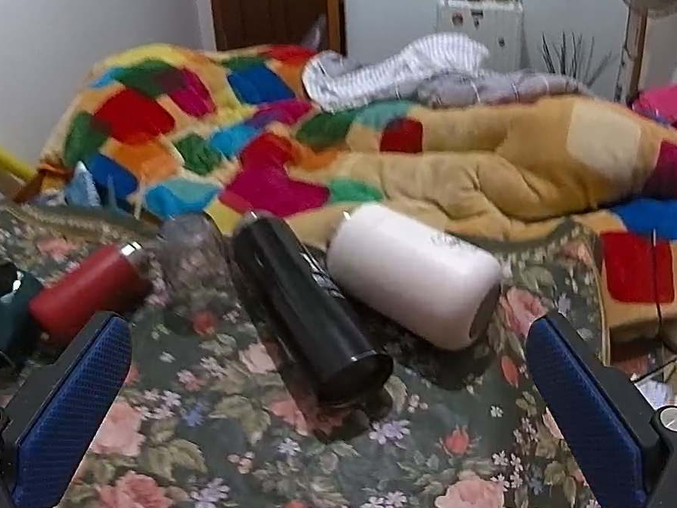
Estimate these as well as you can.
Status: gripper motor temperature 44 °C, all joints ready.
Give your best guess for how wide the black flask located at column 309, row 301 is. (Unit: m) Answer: 0.063 meters
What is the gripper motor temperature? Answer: 44 °C
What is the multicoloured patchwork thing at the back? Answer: A quilt or blanket
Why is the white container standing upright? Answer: The white container isn't upright; it is lying on its side.
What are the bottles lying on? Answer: A floral cloth
